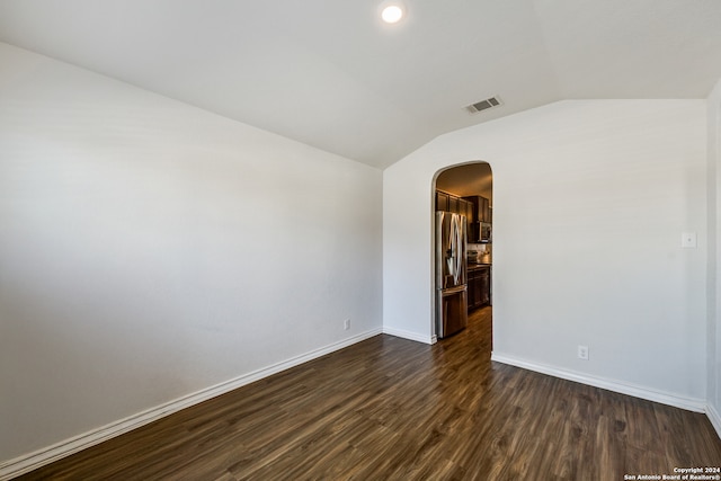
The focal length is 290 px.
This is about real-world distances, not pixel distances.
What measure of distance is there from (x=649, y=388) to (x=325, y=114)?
4.02 m

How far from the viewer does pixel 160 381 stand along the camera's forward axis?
7.70ft

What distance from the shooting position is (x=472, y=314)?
18.8 ft

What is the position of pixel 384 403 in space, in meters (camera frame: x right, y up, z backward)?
(0.21, -1.45, -2.55)

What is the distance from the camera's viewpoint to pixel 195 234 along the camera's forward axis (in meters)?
2.58

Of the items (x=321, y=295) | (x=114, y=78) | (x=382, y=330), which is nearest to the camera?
(x=114, y=78)

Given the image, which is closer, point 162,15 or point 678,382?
point 162,15

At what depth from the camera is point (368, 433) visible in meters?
2.16

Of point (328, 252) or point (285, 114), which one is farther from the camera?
point (328, 252)

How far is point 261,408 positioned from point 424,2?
3.28 m

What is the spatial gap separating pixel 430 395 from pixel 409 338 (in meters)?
1.61

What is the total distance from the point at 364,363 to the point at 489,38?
3.34m

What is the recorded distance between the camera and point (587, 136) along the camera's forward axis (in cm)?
291

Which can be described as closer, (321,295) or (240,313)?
(240,313)

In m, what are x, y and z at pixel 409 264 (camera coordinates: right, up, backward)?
(0.74, -0.36, -4.34)

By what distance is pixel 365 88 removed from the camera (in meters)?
2.72

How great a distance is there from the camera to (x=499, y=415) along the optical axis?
236 cm

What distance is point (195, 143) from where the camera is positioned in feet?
8.45

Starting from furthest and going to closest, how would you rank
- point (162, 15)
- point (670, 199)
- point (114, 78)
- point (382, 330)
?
point (382, 330) > point (670, 199) > point (114, 78) > point (162, 15)

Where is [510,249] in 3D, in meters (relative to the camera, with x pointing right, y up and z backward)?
(1.77, -0.11, -3.39)

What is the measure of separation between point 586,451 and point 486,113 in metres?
3.19

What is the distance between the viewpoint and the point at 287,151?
131 inches

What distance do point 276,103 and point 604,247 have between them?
11.3 ft
